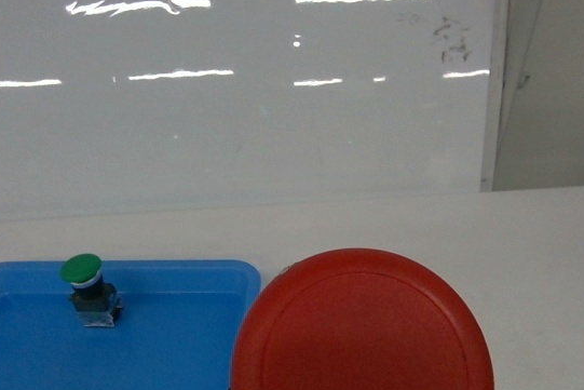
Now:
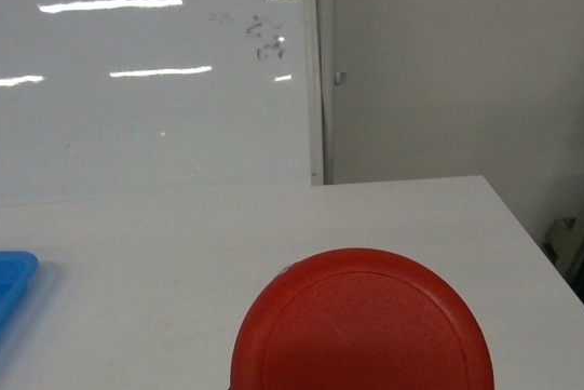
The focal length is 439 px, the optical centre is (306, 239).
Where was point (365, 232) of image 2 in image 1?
[566, 240]
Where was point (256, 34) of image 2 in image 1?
[443, 35]
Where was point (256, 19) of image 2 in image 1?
[445, 21]
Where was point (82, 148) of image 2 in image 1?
[251, 154]
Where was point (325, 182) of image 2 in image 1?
[493, 188]
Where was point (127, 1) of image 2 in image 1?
[316, 6]
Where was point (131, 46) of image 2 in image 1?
[315, 49]
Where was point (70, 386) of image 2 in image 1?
out of view
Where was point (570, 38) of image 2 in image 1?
out of view
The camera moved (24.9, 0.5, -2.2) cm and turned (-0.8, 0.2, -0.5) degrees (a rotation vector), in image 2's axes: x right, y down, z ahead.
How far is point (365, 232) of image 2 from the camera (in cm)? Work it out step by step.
Same point in image 1: (566, 240)
Lens distortion: small
With the camera's turn undone = (566, 240) rotated by (0.8, -0.2, 0.5) degrees = (564, 236)
Parallax in x = 564 − 365 = 199 px
Pixels from centre = 564 − 306 = 258 px
Depth = (focal length × move right − pixels from centre × move ahead) ÷ parallax = (439 × 24.9 − 258 × (-2.2)) ÷ 199 = (10931.1 − (-567.6)) ÷ 199 = 11498.7 ÷ 199 = 57.8 cm
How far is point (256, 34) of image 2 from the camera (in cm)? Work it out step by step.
Same point in image 1: (443, 35)
Lens distortion: small
With the camera's turn undone = (443, 35) rotated by (0.8, -0.2, 0.5) degrees = (444, 29)
Parallax in x = 444 − 256 = 188 px
Pixels from centre = 444 − 306 = 138 px
Depth = (focal length × move right − pixels from centre × move ahead) ÷ parallax = (439 × 24.9 − 138 × (-2.2)) ÷ 188 = (10931.1 − (-303.6)) ÷ 188 = 11234.7 ÷ 188 = 59.8 cm
